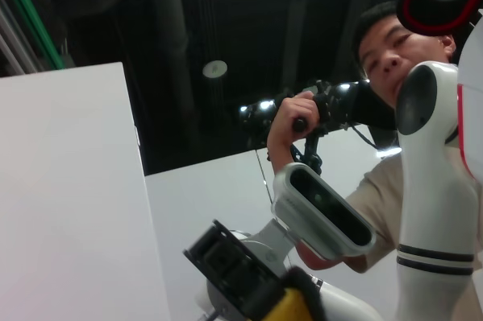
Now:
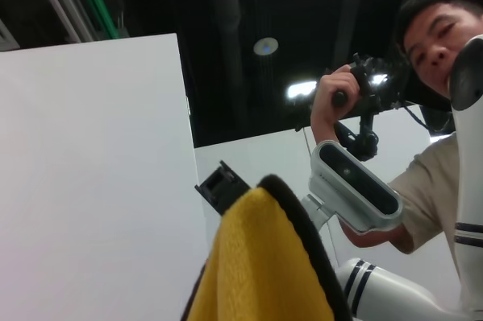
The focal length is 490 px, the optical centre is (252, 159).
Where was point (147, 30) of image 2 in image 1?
[92, 56]
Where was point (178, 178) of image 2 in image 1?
[130, 212]
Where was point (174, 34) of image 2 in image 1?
[120, 64]
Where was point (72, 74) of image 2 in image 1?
[13, 108]
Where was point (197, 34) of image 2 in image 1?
[144, 59]
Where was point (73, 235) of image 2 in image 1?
[18, 280]
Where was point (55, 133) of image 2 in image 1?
out of view
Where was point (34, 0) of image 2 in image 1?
out of view
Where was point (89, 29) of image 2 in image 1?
[30, 57]
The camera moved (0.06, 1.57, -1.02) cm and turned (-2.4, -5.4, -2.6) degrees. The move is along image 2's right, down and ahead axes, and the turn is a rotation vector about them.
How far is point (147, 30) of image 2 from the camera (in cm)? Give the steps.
Match in image 1: (92, 56)
Lens distortion: small
Without the rotation = (92, 56) rotated by (2.4, 5.4, 2.6) degrees = (146, 31)
Shift in x = 146 - 147 = -1 px, too small to triangulate
Estimated depth ≈ 336.6 cm
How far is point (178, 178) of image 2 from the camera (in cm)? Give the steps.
Match in image 1: (130, 212)
Lens distortion: small
Without the rotation = (130, 212) rotated by (2.4, 5.4, 2.6) degrees = (177, 186)
Shift in y = 186 - 178 = 8 px, too small to triangulate
Estimated depth ≈ 89.6 cm
